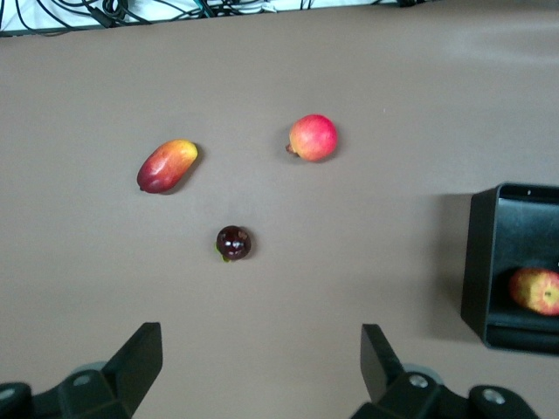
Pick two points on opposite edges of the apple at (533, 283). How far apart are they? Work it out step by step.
True size: about 6.4 cm
Edges: (533, 268), (533, 310)
Size in pixels = 310 - 268 = 42 px
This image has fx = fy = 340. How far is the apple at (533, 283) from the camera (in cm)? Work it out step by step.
Depth = focal length * true size / size in pixels = 340 * 6.4 / 42 = 51.8 cm
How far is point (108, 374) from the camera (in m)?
0.114
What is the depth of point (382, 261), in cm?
59.5
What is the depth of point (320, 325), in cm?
60.7
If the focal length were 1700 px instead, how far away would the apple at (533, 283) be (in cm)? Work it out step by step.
Depth = focal length * true size / size in pixels = 1700 * 6.4 / 42 = 259.0 cm
